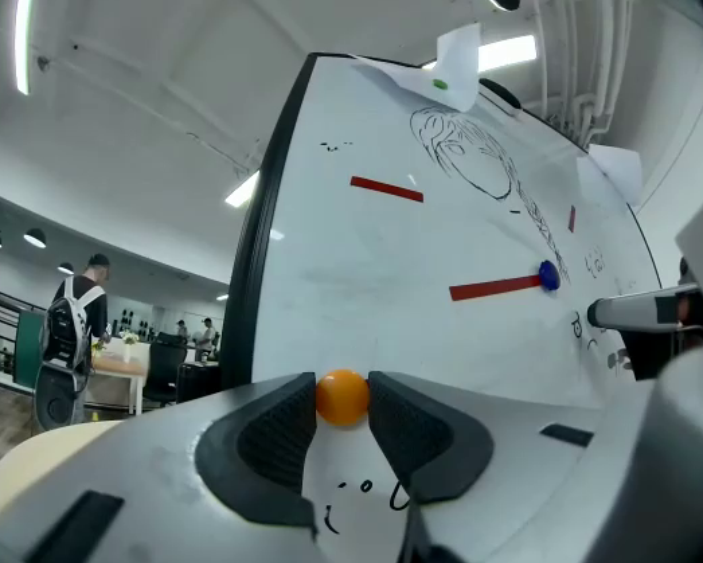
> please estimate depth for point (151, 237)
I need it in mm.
Roughly 2111 mm from the viewpoint.
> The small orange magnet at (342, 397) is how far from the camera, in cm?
It's about 11.1 cm away.
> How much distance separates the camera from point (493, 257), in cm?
Depth: 15.4 cm.
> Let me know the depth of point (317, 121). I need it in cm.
The depth is 18.4 cm.
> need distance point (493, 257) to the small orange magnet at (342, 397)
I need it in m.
~0.160 m
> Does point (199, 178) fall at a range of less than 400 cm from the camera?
yes
